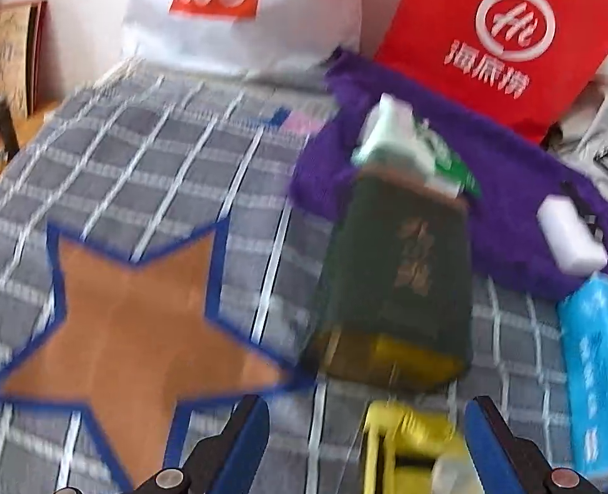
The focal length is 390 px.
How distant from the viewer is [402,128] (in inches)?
11.20

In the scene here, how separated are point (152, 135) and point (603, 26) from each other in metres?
0.45

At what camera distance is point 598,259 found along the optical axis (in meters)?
0.29

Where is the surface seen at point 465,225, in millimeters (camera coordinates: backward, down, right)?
(-223, -15, 98)

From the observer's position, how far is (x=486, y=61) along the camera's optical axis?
346 mm

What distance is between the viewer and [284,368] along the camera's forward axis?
20.4cm

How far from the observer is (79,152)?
0.26 meters

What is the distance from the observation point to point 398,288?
178 millimetres

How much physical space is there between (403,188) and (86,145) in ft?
0.81

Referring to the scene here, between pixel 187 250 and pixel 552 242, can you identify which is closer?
pixel 187 250

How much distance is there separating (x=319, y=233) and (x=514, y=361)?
17.0cm

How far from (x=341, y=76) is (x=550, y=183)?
27.4 centimetres

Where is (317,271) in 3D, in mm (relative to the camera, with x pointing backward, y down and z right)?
(-249, 16, 8)

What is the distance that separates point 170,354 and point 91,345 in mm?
48

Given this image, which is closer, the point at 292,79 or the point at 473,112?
the point at 292,79

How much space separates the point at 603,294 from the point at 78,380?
0.36 metres

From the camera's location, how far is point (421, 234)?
205 millimetres

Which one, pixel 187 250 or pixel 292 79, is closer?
pixel 187 250

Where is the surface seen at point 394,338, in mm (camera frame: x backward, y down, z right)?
(-162, 40, 40)

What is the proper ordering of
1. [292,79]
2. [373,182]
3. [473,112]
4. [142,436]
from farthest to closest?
[473,112]
[292,79]
[373,182]
[142,436]

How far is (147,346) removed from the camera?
19.3 centimetres

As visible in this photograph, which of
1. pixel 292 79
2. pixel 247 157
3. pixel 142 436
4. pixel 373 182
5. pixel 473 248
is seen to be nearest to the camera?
pixel 142 436

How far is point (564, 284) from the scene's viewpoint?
0.26 m
